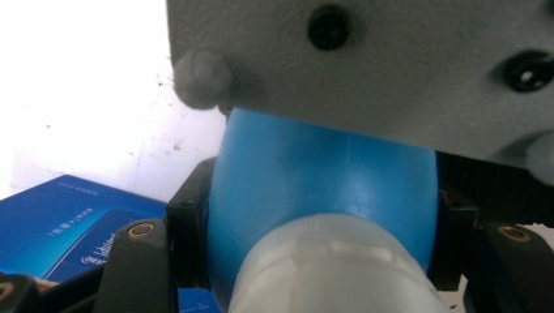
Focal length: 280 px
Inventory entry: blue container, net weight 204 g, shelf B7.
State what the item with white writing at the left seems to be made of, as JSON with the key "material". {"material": "cardboard"}
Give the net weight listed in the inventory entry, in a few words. 204 g
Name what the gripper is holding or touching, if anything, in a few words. A blue container with a white cap
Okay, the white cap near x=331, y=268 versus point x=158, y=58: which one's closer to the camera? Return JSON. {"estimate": "white cap near x=331, y=268"}
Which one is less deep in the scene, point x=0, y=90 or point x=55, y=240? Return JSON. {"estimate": "point x=55, y=240"}
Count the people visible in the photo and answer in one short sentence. There are no people visible.
